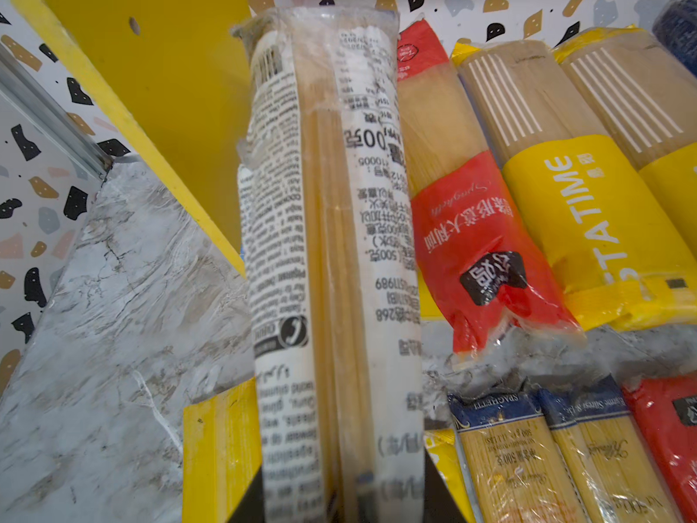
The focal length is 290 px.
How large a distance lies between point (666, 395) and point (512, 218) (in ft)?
0.81

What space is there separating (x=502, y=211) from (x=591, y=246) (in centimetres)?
5.4

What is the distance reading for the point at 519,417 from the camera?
255 millimetres

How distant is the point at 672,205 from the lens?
0.19 metres

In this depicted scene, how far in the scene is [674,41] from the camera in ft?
0.92

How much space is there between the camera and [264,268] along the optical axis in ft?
0.24

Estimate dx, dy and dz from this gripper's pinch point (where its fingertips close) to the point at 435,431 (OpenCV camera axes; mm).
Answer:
(81, 94, 175)

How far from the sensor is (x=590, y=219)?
0.568 feet

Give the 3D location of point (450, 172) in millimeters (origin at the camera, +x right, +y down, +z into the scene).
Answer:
(67, -54, 195)

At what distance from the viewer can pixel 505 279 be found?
158 millimetres

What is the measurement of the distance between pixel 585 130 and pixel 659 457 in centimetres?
26.3

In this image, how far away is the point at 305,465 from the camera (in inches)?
2.25

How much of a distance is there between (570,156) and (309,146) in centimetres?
19.8

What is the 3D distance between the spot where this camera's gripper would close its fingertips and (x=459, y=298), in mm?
105

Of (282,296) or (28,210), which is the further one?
(28,210)

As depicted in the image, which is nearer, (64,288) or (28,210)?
(64,288)

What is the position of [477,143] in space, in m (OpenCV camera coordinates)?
(0.088, -0.074, 0.202)

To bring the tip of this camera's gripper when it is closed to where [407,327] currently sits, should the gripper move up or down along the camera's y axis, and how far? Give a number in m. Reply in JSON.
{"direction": "up", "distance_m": 0.040}

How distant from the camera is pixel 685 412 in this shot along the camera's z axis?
9.61 inches

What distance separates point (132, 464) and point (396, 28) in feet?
1.36

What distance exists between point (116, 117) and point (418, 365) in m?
0.16

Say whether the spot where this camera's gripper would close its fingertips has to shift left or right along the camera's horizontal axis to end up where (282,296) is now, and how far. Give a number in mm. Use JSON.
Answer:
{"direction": "left", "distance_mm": 17}

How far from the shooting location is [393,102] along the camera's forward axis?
0.11 meters

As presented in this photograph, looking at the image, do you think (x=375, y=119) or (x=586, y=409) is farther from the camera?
(x=586, y=409)

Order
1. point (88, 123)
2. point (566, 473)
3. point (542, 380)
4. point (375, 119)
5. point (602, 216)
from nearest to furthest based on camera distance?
1. point (375, 119)
2. point (602, 216)
3. point (566, 473)
4. point (542, 380)
5. point (88, 123)

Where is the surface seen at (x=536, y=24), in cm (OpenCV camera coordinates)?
(25.9, -30.4, 41.4)

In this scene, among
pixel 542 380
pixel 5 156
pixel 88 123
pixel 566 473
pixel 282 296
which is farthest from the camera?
pixel 88 123
